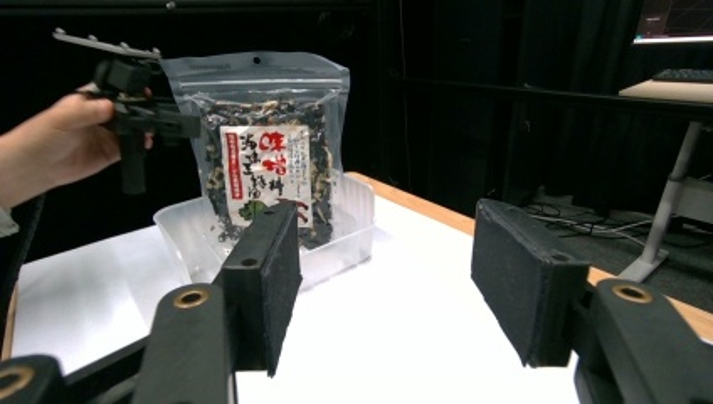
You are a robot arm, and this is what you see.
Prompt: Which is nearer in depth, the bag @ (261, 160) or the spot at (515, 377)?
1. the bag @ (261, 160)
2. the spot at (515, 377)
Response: 2.

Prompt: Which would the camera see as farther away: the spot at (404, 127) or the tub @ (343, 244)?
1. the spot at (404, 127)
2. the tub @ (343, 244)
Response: 1.

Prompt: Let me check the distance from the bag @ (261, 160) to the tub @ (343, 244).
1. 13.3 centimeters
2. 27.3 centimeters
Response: 1.

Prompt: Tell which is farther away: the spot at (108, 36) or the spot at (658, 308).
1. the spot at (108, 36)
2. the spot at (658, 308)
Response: 1.

